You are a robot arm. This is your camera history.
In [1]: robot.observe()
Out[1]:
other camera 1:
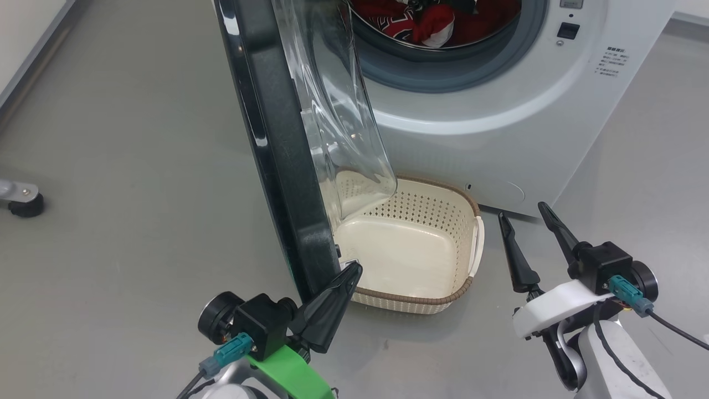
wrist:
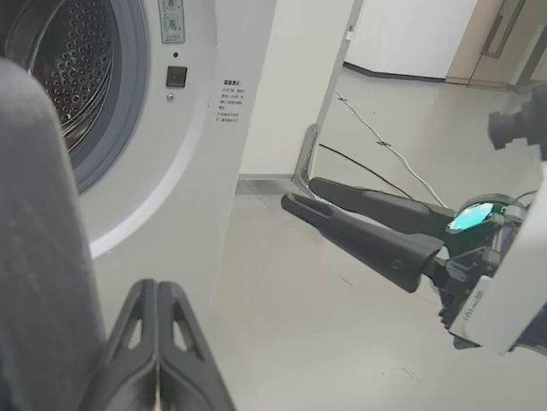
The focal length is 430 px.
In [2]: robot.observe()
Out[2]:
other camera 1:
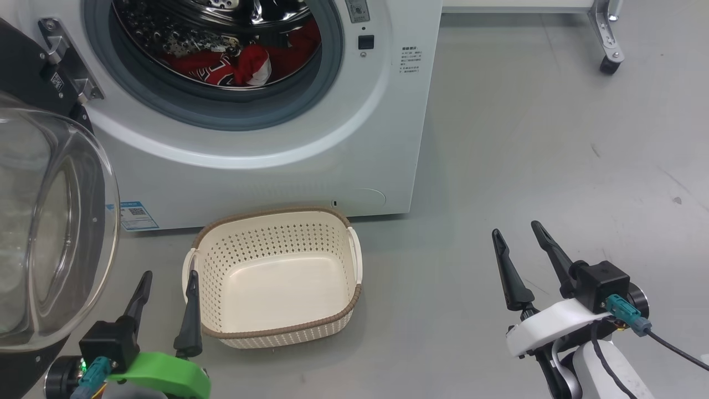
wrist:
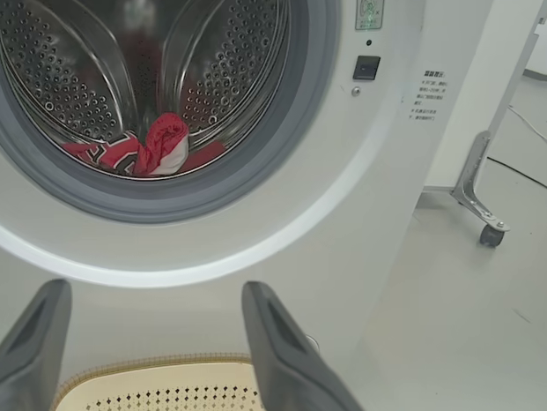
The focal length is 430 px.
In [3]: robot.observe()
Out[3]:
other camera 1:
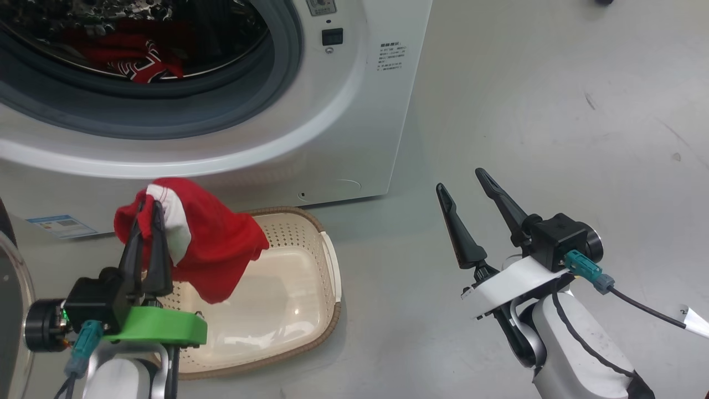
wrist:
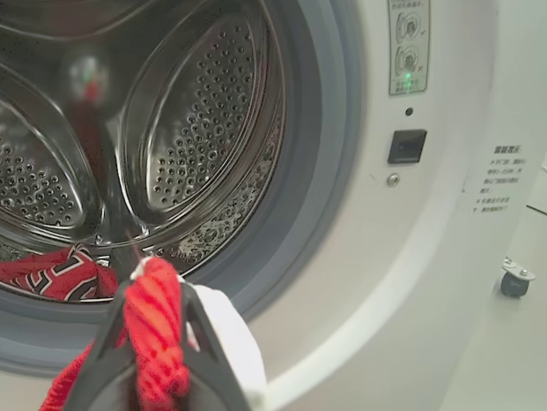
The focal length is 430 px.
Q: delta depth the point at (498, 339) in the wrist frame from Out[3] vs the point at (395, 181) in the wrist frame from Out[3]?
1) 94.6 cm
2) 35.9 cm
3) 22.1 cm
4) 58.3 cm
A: 4)
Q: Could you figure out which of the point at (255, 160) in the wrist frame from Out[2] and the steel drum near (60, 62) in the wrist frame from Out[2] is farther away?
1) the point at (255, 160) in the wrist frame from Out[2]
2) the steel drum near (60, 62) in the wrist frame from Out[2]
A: 2)
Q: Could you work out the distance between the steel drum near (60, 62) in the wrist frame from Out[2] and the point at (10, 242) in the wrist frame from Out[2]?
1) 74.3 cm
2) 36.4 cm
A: 2)
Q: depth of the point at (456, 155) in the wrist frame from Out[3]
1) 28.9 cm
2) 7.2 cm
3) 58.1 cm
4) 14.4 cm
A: 1)
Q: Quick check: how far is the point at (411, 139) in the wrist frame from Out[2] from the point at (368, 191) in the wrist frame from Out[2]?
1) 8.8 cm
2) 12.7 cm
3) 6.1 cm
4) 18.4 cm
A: 3)
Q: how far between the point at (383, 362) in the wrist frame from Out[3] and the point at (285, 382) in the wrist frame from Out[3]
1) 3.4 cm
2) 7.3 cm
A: 2)
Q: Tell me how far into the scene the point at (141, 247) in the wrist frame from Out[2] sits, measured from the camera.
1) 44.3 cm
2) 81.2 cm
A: 1)
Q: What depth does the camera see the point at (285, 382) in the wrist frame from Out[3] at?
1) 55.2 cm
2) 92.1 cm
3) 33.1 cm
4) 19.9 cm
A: 3)
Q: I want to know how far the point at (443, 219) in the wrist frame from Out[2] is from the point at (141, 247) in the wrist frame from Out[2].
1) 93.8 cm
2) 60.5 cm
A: 1)
